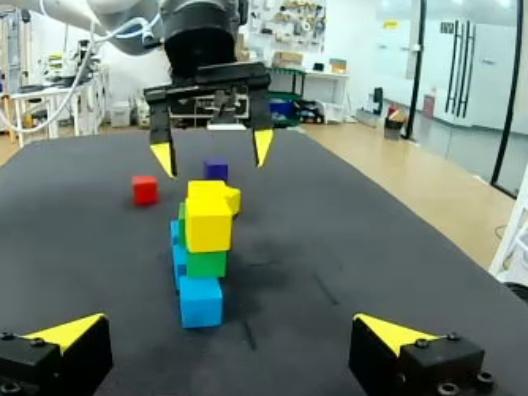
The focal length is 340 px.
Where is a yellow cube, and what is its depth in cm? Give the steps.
Pixel: (209, 217)
Endpoints: (208, 195), (208, 251)
Size in pixels = 251 - 195 = 56 px
Actual size ≈ 4.0 cm
Distance from the camera = focal length · actual size / size in pixels = 340 · 4.0 / 56 = 24.3 cm
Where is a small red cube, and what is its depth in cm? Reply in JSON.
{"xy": [146, 186], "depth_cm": 42.1}
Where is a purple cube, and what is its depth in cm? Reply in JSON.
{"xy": [217, 170], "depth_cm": 49.8}
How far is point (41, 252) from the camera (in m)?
0.311
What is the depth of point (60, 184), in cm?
47.0
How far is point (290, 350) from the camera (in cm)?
22.8
